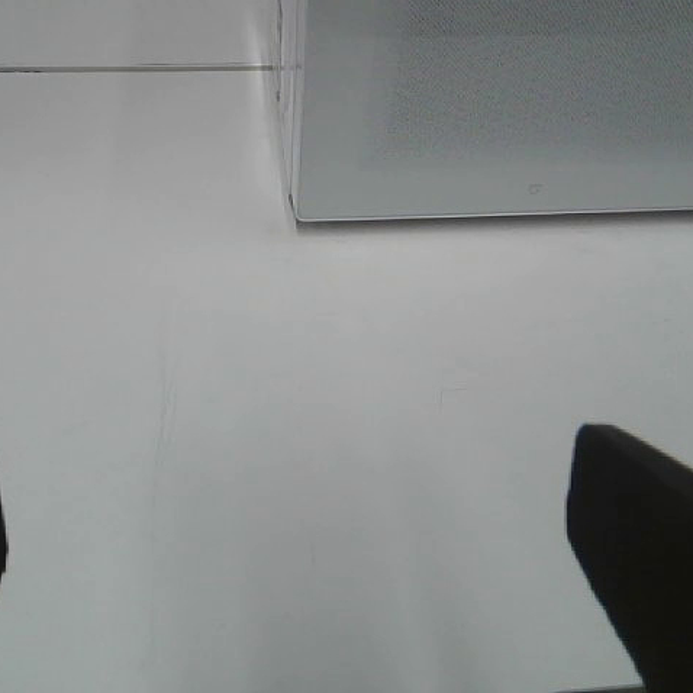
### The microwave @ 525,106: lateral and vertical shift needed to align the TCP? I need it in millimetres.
162 mm right and 31 mm up

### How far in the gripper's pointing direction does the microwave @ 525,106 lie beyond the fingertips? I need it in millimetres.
393 mm

